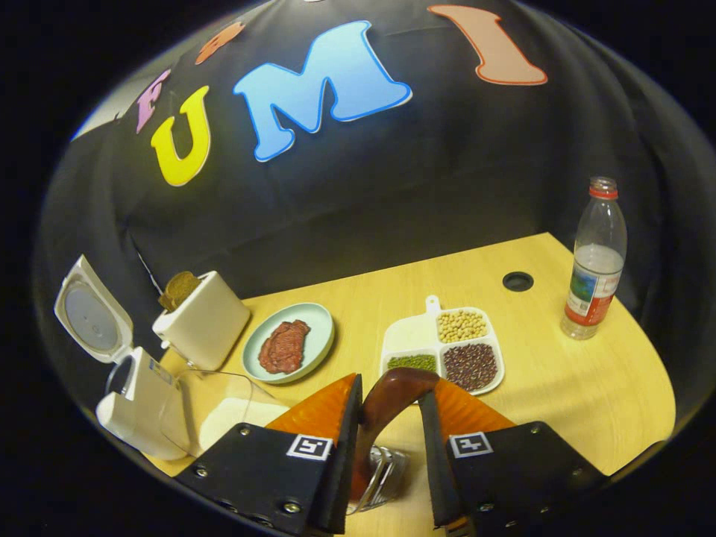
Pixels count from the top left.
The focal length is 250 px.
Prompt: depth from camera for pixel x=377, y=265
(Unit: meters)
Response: It's roughly 0.528 meters from the lens.

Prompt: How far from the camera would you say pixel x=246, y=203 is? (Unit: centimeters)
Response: Maybe 49.8 centimeters.

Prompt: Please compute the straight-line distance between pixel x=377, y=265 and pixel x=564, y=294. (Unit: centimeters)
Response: It comes to 38.2 centimeters.

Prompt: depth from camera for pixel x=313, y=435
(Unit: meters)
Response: 0.076 meters, roughly.

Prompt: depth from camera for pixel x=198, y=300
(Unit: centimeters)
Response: That's 43.8 centimeters.

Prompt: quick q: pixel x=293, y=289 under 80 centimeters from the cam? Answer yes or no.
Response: Yes.

